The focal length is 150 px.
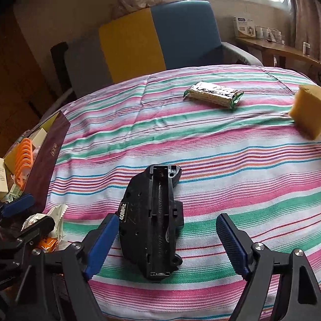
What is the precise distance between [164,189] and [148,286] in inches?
3.63

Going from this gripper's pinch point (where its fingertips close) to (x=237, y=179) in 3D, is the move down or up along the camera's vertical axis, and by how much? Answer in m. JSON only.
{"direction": "up", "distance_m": 0.029}

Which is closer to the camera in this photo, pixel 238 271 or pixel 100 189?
pixel 238 271

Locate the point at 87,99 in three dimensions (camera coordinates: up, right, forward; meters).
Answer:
(0.220, -0.257, 0.463)

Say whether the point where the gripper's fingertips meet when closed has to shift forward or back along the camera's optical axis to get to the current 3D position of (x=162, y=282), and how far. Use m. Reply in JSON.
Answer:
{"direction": "back", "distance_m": 0.027}

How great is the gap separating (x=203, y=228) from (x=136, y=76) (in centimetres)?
101.2

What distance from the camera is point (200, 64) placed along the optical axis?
77.9 centimetres

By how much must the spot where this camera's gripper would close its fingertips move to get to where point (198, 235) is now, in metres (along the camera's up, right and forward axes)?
(-0.018, 0.026, -0.006)

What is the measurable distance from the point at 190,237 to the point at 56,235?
0.15 meters

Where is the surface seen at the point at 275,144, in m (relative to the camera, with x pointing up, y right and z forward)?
(0.025, 0.150, 0.158)

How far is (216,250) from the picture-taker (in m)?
0.11

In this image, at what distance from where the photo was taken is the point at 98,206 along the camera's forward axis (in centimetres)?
16.7

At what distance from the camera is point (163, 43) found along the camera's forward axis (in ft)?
2.38

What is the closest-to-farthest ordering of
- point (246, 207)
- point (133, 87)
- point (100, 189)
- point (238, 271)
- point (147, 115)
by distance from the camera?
point (238, 271) < point (246, 207) < point (100, 189) < point (147, 115) < point (133, 87)

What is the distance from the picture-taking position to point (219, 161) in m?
0.17

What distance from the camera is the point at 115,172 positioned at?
194 millimetres

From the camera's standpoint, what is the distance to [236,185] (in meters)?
0.14

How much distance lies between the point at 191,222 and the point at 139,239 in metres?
0.05

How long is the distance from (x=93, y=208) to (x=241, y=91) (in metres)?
0.34

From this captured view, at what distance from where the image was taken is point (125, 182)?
0.18 m

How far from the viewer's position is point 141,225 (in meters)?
0.11

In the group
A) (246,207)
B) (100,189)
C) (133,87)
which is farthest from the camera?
(133,87)

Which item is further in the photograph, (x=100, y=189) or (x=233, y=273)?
(x=100, y=189)

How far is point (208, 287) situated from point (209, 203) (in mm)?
81

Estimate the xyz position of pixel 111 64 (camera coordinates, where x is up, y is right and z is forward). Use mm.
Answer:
(658, -336, 847)

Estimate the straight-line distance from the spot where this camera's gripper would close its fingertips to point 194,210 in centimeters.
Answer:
2.9

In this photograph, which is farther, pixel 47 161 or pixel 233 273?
pixel 47 161
